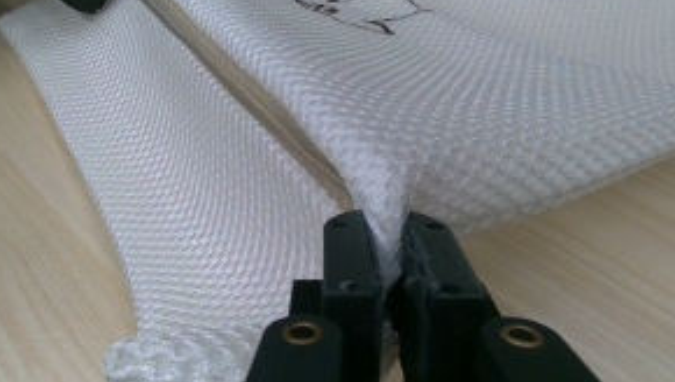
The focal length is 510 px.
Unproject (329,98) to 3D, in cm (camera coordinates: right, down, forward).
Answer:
(-0.2, -2.6, 14.4)

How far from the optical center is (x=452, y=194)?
0.405ft

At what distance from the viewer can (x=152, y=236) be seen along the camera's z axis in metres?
0.19

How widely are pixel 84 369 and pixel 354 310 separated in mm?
135

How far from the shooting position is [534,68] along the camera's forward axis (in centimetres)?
19.8

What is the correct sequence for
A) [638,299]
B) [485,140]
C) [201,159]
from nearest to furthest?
[485,140]
[638,299]
[201,159]

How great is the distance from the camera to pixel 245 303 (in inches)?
5.96

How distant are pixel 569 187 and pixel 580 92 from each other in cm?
5.3

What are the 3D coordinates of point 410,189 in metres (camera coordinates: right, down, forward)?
(0.016, 0.000, 0.110)

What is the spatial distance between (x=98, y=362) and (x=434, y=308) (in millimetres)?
141

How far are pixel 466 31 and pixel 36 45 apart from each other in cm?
22.4

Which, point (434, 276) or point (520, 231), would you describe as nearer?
point (434, 276)

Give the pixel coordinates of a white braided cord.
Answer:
[147, 364]

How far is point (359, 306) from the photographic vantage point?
0.07 meters

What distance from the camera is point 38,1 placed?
29.5 cm

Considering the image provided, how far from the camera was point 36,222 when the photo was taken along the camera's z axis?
206mm

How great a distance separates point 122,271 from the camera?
188 mm

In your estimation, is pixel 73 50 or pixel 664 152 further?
pixel 73 50
